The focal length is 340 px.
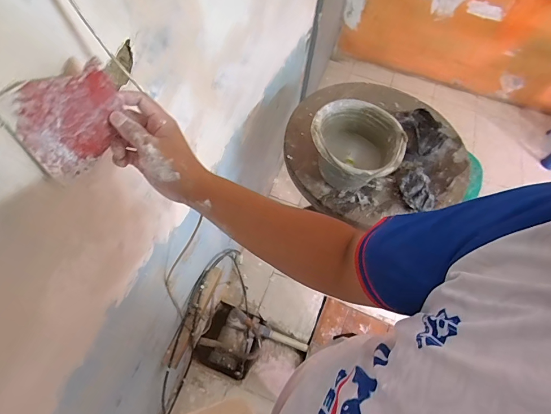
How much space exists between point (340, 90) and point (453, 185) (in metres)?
0.51

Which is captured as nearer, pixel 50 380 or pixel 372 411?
pixel 372 411

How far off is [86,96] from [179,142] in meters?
0.11

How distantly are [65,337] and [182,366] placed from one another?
35.58 inches

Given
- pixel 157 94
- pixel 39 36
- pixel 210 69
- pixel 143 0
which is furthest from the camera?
pixel 210 69

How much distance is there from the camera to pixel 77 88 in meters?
0.34

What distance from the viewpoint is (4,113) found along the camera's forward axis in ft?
1.00

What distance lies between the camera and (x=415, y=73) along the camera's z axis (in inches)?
98.59

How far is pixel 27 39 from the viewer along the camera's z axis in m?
0.31

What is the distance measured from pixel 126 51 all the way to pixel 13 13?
0.15m

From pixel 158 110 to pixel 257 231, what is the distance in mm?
193

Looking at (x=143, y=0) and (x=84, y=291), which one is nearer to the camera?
(x=143, y=0)

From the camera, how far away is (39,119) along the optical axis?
331 mm

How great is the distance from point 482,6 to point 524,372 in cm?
260.8

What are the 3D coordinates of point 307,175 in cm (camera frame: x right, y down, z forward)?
(9.6, -9.4, 100.5)

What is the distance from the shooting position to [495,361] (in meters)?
0.20

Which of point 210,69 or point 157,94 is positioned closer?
point 157,94

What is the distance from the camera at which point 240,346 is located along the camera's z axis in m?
1.46

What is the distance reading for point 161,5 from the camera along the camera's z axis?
464 mm

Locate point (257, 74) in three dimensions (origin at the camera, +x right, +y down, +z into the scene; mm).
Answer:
(-54, -401, 1015)

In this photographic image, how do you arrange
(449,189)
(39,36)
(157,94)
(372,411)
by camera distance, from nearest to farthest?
(372,411) → (39,36) → (157,94) → (449,189)

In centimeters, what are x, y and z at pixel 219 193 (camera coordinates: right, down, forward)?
(-7.0, -1.6, 41.6)

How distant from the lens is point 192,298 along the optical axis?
3.629ft
